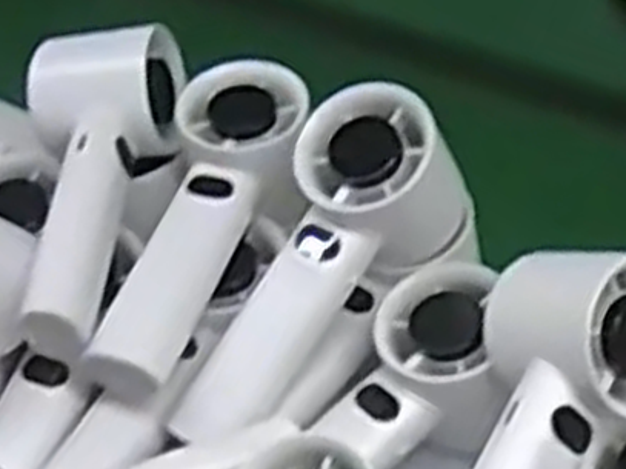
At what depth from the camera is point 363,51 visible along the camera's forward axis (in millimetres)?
828

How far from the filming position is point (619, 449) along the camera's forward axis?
0.432m

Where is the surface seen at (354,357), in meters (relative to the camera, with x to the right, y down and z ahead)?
(0.017, 0.051, 0.500)

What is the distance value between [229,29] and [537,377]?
49.3 cm

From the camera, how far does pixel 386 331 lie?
19.04 inches

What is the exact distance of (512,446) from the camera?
41.1cm

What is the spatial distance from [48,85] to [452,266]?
19.0 centimetres

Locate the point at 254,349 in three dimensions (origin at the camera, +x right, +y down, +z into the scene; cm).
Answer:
(-2.3, 4.4, 46.8)

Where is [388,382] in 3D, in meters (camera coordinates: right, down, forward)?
(0.029, 0.057, 0.473)

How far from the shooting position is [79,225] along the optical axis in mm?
482

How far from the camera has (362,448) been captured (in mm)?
458

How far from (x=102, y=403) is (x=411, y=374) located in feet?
0.400

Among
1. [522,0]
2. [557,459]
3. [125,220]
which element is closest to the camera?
[557,459]

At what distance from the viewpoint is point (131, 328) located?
18.40 inches

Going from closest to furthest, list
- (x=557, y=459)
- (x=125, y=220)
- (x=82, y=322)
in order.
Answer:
(x=557, y=459)
(x=82, y=322)
(x=125, y=220)

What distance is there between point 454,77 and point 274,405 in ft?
1.319

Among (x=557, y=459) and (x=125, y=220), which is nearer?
(x=557, y=459)

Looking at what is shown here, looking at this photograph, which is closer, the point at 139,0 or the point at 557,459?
the point at 557,459

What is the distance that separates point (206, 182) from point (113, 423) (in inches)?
4.22

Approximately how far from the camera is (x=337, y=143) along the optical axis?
0.480 metres

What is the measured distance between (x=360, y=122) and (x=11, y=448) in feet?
0.609

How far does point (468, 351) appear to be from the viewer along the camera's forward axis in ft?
1.530

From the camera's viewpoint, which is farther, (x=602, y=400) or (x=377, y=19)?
(x=377, y=19)
